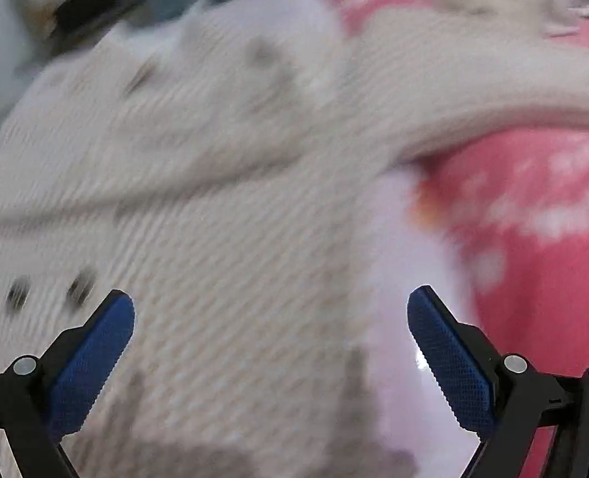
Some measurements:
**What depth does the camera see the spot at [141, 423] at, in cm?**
14.6

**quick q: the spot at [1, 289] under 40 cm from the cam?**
Yes

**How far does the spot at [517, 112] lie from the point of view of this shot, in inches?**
7.5

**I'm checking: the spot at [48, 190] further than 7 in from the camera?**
Yes

